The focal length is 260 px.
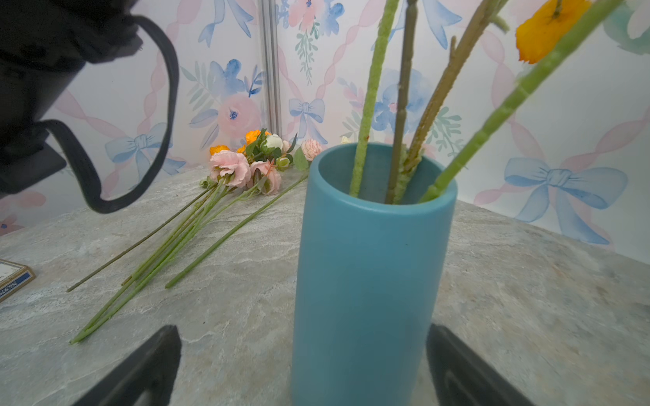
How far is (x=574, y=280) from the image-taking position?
1.262ft

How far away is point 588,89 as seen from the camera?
16.08 inches

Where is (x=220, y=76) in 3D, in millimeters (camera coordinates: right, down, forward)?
(-280, -317, 666)

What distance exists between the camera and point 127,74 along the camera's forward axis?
1.656 feet

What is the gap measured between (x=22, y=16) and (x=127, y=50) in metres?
0.03

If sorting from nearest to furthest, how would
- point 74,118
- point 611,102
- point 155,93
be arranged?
point 611,102 < point 74,118 < point 155,93

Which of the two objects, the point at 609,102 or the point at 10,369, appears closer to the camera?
the point at 10,369

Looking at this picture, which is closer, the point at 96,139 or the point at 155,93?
the point at 96,139

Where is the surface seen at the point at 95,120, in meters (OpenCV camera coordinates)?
(-0.466, -0.157, 0.489)

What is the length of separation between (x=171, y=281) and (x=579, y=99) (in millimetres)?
633

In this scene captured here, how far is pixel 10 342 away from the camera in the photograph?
26.5cm

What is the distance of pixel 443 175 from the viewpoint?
0.11m

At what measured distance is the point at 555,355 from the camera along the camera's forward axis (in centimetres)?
29.9

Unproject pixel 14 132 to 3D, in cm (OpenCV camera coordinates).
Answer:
(-11.3, -2.4, 8.5)

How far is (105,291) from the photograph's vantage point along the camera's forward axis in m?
0.33

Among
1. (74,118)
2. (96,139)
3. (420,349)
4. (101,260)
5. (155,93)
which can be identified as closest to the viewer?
(420,349)

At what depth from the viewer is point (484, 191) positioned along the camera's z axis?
1.775 ft

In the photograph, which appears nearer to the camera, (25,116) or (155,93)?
(25,116)

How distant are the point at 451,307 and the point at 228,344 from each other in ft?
0.86

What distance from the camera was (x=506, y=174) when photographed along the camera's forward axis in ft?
1.67

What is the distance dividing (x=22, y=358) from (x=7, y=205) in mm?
356

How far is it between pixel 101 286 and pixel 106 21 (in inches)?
14.90

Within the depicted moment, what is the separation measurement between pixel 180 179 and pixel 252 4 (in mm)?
478
